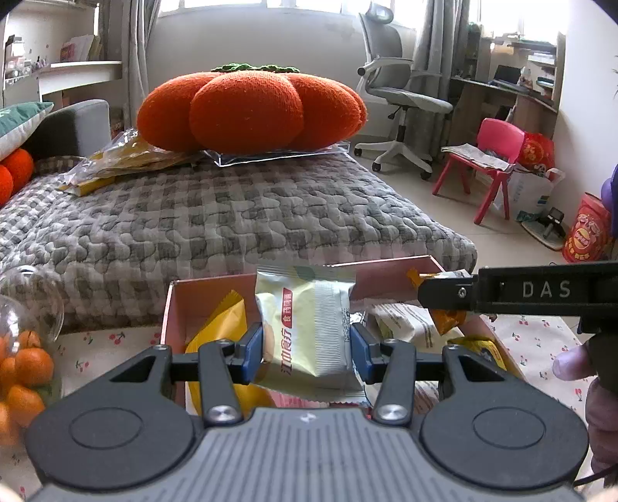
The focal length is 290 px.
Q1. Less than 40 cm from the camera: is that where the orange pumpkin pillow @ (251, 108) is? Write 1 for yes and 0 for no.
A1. 1

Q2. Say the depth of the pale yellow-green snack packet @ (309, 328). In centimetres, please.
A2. 14.9 cm

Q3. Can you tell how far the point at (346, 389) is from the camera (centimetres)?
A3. 13.2 cm

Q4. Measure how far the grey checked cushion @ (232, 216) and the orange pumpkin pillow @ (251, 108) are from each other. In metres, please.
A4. 0.131 m

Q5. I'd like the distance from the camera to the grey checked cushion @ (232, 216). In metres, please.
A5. 0.271 m

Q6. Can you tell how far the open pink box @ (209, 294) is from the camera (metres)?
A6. 0.229 m

